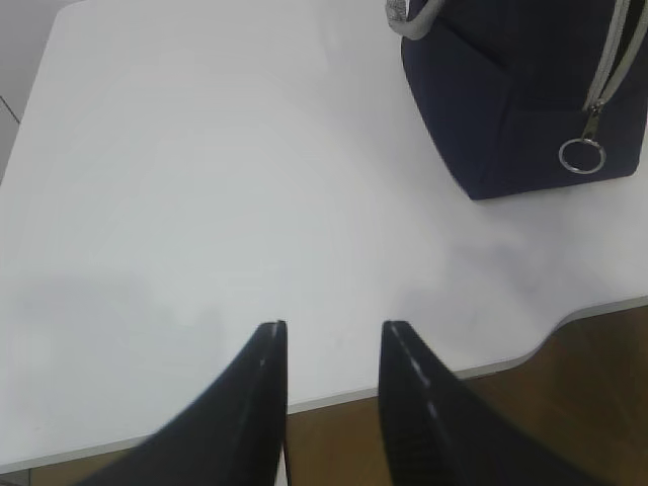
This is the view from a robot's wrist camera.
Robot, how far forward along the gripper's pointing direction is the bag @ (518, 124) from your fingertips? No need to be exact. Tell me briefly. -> Roughly 244 mm ahead of the tips.
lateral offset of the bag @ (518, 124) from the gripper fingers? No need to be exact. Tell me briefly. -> Should be 129 mm right.
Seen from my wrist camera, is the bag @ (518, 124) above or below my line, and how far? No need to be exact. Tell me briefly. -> Just 16 mm up.
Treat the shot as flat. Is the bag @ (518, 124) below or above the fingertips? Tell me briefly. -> The bag @ (518, 124) appears above the fingertips in the shot.
